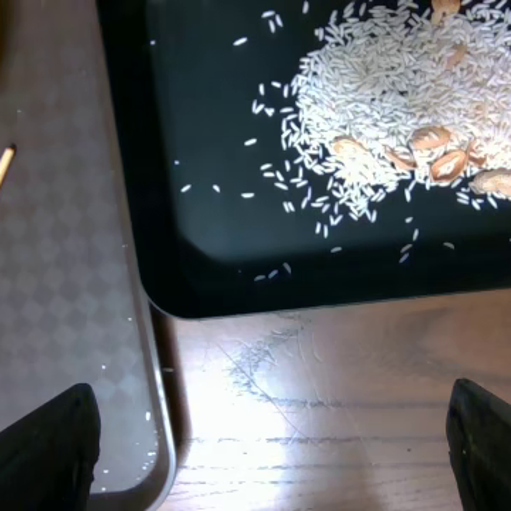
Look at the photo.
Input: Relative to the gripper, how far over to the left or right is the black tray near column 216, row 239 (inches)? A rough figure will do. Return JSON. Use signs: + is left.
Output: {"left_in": 1}
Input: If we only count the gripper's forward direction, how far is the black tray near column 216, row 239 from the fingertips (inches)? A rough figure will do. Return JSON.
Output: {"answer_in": 7}
